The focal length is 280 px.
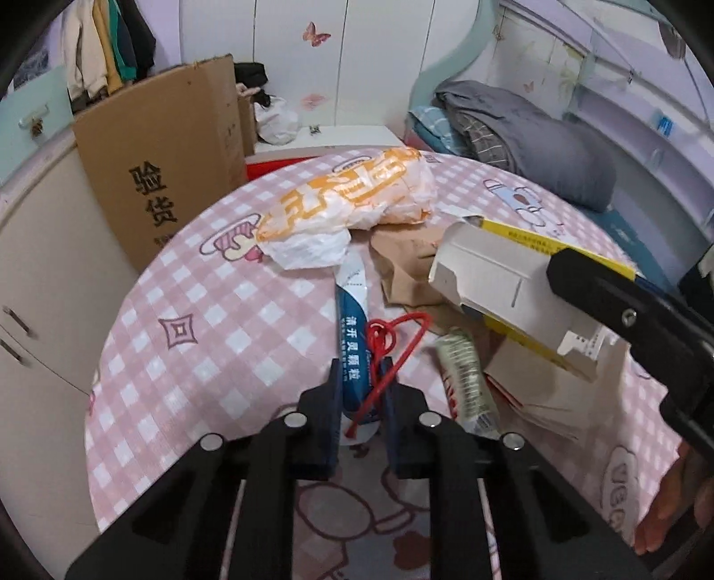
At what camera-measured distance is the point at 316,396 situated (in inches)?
3.64

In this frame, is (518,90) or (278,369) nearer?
(278,369)

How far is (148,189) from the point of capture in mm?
555

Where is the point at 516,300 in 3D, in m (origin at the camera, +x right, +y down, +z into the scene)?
(0.061, 0.001, 0.094)

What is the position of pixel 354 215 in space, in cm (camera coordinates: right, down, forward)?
(-0.2, -5.0, 16.0)

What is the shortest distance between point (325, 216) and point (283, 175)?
4.69 inches

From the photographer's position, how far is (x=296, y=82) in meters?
0.949

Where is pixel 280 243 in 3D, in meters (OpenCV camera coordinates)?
(-0.045, -0.031, 0.152)

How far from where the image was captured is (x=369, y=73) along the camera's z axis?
97.6 centimetres

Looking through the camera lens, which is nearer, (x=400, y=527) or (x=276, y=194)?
(x=400, y=527)

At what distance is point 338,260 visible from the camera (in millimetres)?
155

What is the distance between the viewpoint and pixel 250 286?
156mm

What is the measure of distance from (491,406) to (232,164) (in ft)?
2.787

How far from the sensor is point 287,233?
0.152m

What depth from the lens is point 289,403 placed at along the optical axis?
0.118 meters

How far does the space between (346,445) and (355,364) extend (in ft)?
0.122

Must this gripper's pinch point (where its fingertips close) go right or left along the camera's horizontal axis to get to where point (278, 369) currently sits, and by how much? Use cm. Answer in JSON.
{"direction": "left", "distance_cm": 3.9}

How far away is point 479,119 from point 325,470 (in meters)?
1.138

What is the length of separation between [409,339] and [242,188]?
7.69 inches

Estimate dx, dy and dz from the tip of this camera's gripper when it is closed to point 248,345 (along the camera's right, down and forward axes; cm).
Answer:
(-5.7, -1.0, 0.2)

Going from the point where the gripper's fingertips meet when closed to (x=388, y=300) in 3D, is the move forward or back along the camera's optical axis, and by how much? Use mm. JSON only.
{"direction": "forward", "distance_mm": 23}

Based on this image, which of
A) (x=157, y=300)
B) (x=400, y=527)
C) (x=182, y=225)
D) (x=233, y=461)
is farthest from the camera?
(x=182, y=225)

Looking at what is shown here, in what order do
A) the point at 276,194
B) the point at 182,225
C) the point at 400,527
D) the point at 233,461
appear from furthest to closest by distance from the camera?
the point at 182,225 → the point at 276,194 → the point at 400,527 → the point at 233,461

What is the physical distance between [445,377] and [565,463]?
95 mm

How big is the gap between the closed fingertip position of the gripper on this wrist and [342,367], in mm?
16

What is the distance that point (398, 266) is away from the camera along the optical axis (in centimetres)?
16.3

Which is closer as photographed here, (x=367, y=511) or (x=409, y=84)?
(x=367, y=511)
